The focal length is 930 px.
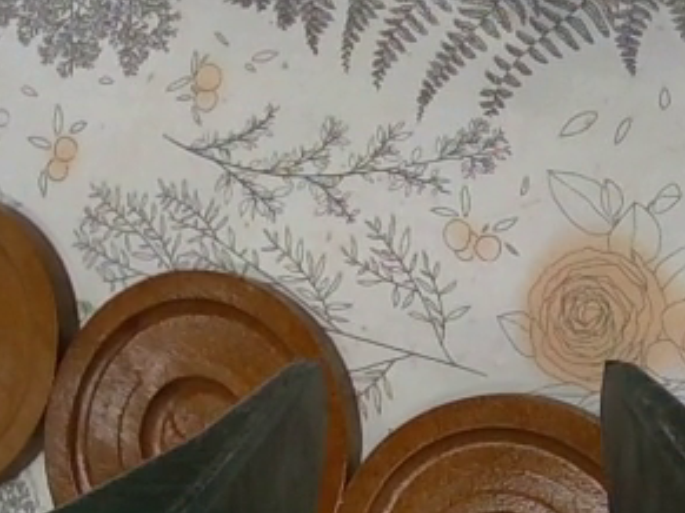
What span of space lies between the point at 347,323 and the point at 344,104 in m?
0.071

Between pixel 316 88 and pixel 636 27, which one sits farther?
pixel 316 88

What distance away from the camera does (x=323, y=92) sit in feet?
1.004

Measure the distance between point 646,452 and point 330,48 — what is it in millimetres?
225

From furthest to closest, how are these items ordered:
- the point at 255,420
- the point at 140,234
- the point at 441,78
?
the point at 140,234
the point at 441,78
the point at 255,420

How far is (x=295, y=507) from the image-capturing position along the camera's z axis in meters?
0.125

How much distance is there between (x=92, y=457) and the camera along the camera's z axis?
12.49 inches

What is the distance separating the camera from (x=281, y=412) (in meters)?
0.119

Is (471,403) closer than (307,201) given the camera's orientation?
Yes

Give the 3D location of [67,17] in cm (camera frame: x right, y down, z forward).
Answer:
(-9.8, -8.6, 35.0)

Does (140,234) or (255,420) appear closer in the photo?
(255,420)

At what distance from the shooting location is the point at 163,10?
0.334 m

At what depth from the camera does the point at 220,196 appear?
318mm

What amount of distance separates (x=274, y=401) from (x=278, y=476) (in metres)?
0.012

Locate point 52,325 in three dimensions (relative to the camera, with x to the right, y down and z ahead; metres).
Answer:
(-0.096, 0.024, 0.327)

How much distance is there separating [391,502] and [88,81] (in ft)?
0.605

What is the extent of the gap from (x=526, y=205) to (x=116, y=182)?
146 millimetres

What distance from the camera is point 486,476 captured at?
0.264 metres

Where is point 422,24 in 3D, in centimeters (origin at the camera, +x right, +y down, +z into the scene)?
(2.6, -7.4, 29.4)

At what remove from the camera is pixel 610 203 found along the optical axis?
10.45 inches

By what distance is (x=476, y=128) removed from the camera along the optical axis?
0.284 meters

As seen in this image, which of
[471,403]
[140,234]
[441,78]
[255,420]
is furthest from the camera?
[140,234]

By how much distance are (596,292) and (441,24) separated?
9.8cm
